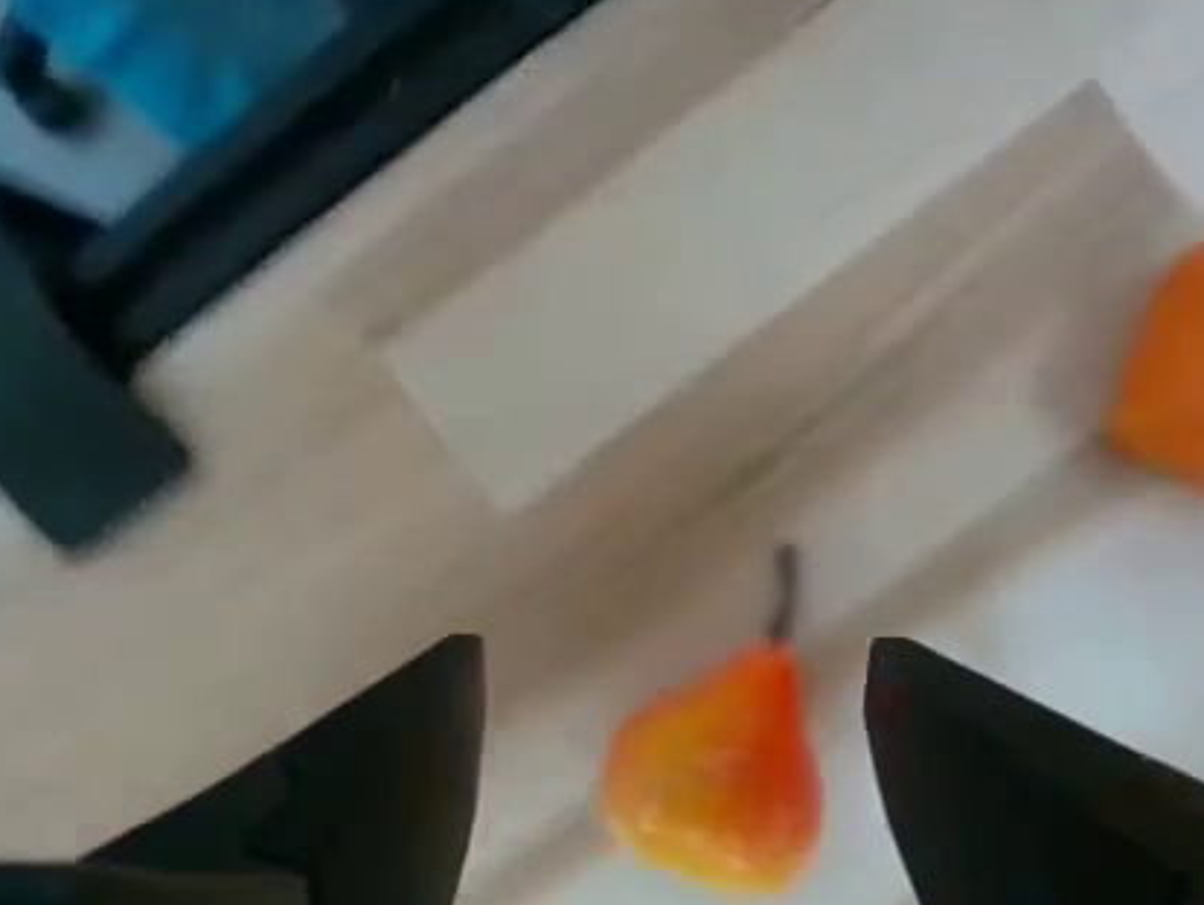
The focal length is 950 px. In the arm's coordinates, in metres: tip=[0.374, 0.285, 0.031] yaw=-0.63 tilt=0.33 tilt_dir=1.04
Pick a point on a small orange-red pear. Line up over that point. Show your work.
Small orange-red pear: pixel (716, 763)
Going straight down, the gripper lands at: (667, 632)
Gap right in the image ≈ 0.006 m
Gap up in the image ≈ -0.015 m
Image right, in the arm's axes = (cos(yaw), sin(yaw)) = (cos(-0.63), sin(-0.63)) = (0.808, -0.589)
Image up, in the arm's axes = (-sin(yaw), cos(yaw)) = (0.589, 0.808)
Move = gap right × image right + gap up × image up = 0.006 × (0.808, -0.589) + (-0.015) × (0.589, 0.808) = (-0.004, -0.016) m
Goal = tip + move = (0.374, 0.285) + (-0.004, -0.016) = (0.370, 0.269) m
Distance to move = √((-0.004)² + (-0.016)²) = 0.016 m
Already lined up (within 0.02 m)? 0.016 < 0.02, so yes
